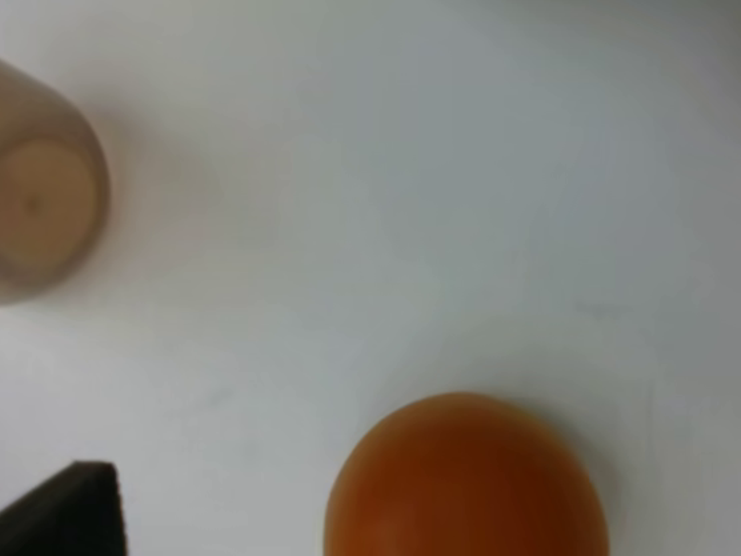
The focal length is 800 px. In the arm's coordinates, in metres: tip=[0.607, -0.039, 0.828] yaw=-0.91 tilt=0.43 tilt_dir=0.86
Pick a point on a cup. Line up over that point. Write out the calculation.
Cup: pixel (39, 199)
Going straight down, the gripper lands at: (464, 439)
Error right in the picture ≈ -0.103 m
Error up in the picture ≈ 0.057 m
Picture right, in the arm's axes = (cos(yaw), sin(yaw)) = (cos(-0.91), sin(-0.91)) = (0.614, -0.790)
Picture up, in the arm's axes = (-sin(yaw), cos(yaw)) = (0.790, 0.614)
Move = error right × picture right + error up × picture up = -0.103 × (0.614, -0.790) + 0.057 × (0.790, 0.614) = (-0.018, 0.116) m
Target = tip + move = (0.607, -0.039) + (-0.018, 0.116) = (0.589, 0.077) m
Distance to move = √((-0.018)² + 0.116²) = 0.117 m
Lined up already (within 0.02 m)? 0.117 ≥ 0.02, so no
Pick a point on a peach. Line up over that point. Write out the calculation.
Peach: pixel (465, 503)
Going straight down, the gripper lands at: (464, 439)
Error right in the picture ≈ -0.001 m
Error up in the picture ≈ -0.012 m
Picture right, in the arm's axes = (cos(yaw), sin(yaw)) = (cos(-0.91), sin(-0.91)) = (0.614, -0.790)
Picture up, in the arm's axes = (-sin(yaw), cos(yaw)) = (0.790, 0.614)
Move = error right × picture right + error up × picture up = -0.001 × (0.614, -0.790) + (-0.012) × (0.790, 0.614) = (-0.010, -0.007) m
Target = tip + move = (0.607, -0.039) + (-0.010, -0.007) = (0.597, -0.046) m
Distance to move = √((-0.010)² + (-0.007)²) = 0.012 m
Lined up already (within 0.02 m)? 0.012 < 0.02, so yes
